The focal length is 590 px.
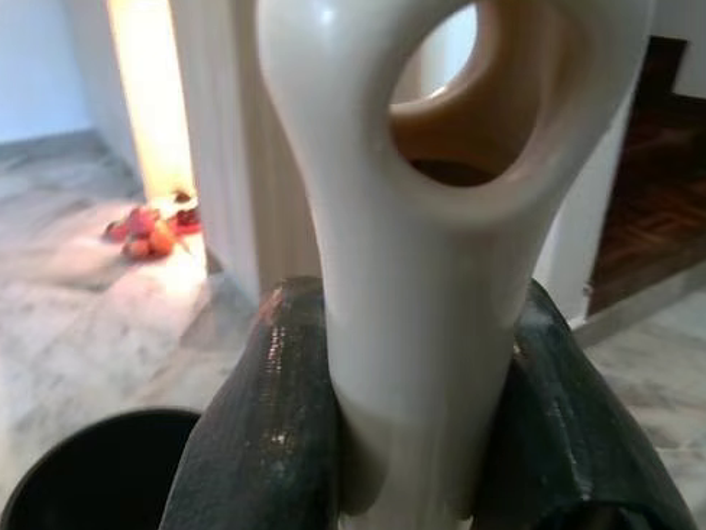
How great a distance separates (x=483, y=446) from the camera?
7.3cm

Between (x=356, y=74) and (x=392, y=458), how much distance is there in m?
0.042

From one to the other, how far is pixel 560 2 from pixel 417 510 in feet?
0.192

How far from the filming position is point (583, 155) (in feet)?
0.217

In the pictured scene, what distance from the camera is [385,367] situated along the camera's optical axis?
62 millimetres

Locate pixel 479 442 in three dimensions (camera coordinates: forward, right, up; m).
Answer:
(0.070, 0.015, -0.021)

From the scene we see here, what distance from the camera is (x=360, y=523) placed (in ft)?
0.252

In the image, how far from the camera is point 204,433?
74 millimetres

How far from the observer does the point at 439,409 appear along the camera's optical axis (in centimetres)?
6.3

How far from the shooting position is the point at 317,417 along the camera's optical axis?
63mm

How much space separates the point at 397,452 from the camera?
67 mm

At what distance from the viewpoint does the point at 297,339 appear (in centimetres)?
7.4

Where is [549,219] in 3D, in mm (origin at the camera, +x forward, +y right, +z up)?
(63, 21, 5)

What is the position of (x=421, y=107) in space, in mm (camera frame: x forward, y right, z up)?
(66, 8, 18)
